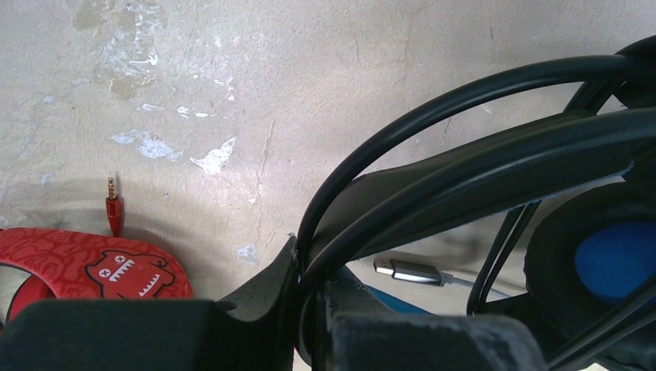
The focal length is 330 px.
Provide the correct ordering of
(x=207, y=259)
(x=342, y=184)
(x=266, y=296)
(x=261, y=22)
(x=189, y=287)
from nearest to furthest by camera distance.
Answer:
(x=266, y=296) < (x=342, y=184) < (x=261, y=22) < (x=189, y=287) < (x=207, y=259)

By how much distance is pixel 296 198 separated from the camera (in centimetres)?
21.4

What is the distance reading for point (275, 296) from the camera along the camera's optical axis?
0.282 ft

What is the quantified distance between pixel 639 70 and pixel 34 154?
28.7cm

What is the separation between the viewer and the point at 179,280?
19.4 centimetres

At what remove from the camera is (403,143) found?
202 mm

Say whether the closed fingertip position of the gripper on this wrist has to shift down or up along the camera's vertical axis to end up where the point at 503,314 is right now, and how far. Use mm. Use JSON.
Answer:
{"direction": "down", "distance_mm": 48}

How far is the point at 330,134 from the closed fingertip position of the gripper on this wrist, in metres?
0.077

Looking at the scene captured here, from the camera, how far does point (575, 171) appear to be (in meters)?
0.085

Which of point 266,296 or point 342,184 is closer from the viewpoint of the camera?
point 266,296

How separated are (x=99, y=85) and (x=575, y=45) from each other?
10.50 inches

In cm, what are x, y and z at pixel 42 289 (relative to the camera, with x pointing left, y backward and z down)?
(14.5, -16.4, 5.0)

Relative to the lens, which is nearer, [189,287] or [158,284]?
[158,284]

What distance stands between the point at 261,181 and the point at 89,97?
0.108 meters

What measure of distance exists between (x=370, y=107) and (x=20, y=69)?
19.6 cm

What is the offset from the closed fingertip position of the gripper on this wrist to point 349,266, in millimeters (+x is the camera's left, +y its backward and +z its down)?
(-19, -87, 30)

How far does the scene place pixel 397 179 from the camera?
0.107 meters

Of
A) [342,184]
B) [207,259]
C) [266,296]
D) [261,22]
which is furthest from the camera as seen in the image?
[207,259]

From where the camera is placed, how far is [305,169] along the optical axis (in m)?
0.207

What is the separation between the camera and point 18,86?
0.185m

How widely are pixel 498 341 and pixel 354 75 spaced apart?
0.565 ft

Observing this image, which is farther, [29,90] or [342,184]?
[29,90]

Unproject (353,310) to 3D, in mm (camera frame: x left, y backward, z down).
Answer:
(-5, -77, 28)

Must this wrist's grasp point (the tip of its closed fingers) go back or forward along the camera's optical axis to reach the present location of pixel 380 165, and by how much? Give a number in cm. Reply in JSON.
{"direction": "forward", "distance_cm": 5.9}

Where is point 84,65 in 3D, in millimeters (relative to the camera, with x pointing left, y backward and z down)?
(137, -182, -68)

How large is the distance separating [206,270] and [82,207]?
8.9 cm

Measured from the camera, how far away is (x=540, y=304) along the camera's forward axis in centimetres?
17.6
